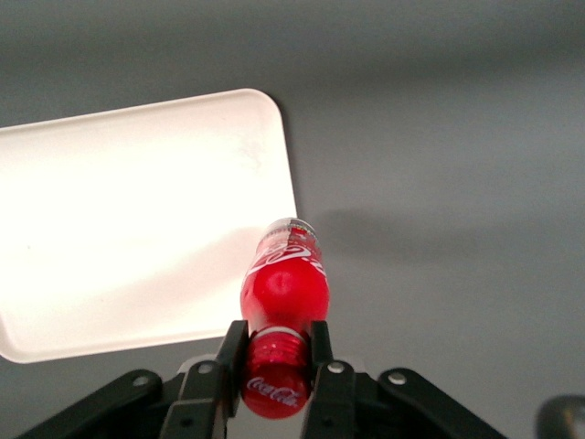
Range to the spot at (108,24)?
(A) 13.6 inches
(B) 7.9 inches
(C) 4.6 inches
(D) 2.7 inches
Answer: A
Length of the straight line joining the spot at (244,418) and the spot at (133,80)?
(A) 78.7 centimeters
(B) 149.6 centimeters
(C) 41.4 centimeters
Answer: C
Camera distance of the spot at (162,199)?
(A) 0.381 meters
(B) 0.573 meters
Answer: A
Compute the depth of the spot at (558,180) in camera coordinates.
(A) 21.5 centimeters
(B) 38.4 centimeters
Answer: B
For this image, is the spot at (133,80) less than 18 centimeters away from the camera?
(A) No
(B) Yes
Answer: A
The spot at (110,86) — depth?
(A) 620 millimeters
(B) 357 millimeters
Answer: B
